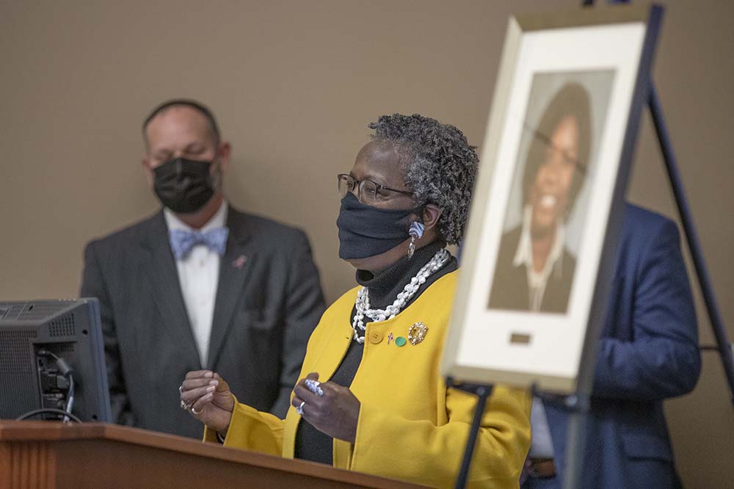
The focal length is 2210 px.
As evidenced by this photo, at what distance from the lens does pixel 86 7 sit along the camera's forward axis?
378 inches

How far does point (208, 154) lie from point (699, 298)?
6.53 feet

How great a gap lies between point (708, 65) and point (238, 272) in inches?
80.0

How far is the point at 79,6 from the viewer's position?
31.5ft

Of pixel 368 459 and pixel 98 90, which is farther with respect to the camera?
pixel 98 90

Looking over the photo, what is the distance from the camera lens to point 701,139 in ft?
28.2

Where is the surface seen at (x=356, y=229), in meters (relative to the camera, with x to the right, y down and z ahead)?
(-0.02, -0.03, 4.77)

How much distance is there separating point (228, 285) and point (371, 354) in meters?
3.69

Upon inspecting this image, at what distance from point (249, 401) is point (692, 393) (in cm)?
167

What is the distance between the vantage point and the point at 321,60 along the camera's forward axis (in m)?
9.36

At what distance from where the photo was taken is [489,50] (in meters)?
9.11

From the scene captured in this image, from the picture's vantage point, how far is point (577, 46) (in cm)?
304

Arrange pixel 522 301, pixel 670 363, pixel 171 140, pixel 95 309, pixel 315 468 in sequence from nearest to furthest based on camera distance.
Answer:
1. pixel 522 301
2. pixel 315 468
3. pixel 95 309
4. pixel 670 363
5. pixel 171 140

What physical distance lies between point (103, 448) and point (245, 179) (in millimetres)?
6030

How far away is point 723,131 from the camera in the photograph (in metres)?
8.59

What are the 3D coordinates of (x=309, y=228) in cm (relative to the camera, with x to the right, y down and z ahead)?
(-24, -7, 930)

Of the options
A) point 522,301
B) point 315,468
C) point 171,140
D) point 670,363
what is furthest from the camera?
point 171,140

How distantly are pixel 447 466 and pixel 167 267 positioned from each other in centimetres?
440

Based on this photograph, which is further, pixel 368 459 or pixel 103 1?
pixel 103 1

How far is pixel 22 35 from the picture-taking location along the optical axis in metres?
9.62

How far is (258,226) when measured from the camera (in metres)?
8.62

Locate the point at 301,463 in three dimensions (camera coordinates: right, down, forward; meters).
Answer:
(-0.11, 0.36, 3.67)

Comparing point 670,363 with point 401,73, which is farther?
point 401,73
